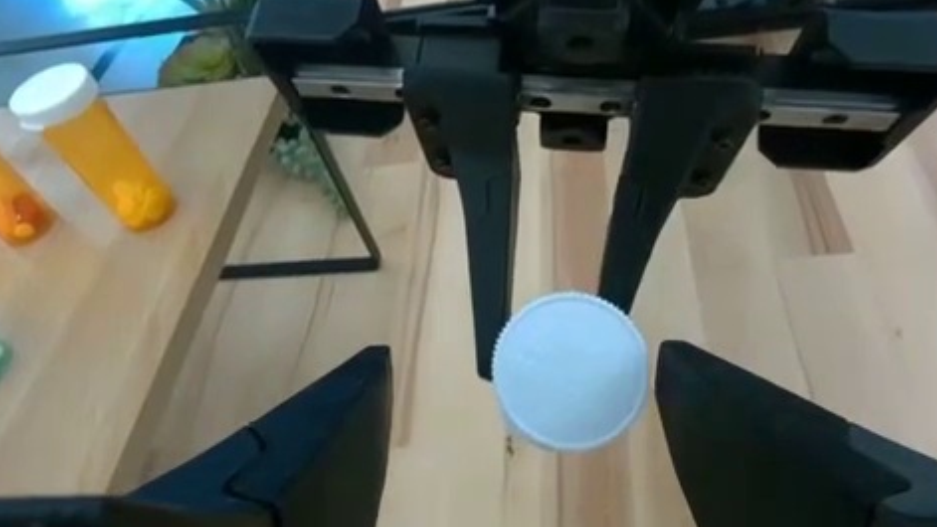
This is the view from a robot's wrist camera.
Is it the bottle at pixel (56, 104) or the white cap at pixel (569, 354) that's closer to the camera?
The white cap.
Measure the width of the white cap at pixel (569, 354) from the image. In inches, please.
Approximately 1.0 inches.
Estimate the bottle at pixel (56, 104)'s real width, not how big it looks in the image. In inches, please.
Approximately 0.9 inches.
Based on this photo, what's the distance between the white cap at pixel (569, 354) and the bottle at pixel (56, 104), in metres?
Approximately 0.190 metres.
